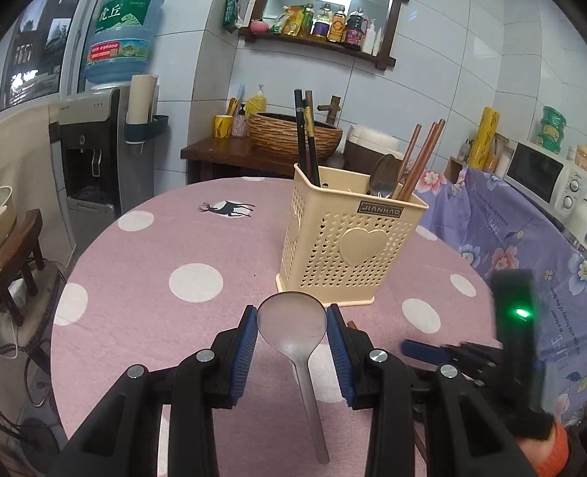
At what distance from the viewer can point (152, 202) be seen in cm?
42.2

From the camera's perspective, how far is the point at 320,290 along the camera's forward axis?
0.27 metres

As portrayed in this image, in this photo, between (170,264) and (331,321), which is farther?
(170,264)

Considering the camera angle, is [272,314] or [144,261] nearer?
[272,314]

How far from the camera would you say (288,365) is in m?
0.21

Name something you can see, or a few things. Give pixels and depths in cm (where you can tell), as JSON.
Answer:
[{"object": "basket", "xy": [291, 132]}, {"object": "cream perforated utensil holder", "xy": [346, 237], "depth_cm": 23.0}, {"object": "metal spoon", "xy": [293, 331], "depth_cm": 11.5}, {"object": "microwave", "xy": [545, 175]}, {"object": "water dispenser", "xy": [92, 152]}]

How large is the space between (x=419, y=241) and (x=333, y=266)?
36.1 centimetres

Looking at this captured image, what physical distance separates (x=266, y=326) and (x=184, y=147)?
0.93 m

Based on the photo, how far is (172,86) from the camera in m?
0.69

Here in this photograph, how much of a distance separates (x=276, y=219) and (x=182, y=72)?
73.6 cm

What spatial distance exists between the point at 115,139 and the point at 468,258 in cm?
141.7

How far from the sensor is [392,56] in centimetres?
88.4

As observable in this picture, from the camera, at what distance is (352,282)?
277 millimetres

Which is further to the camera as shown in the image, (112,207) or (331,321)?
(112,207)

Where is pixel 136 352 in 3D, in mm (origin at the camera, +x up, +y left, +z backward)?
(-111, 157, -180)

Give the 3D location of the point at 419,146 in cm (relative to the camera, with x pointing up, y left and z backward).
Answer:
(51.7, -69.9, -113.3)

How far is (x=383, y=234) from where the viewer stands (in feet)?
0.78

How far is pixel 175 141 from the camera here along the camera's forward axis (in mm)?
817
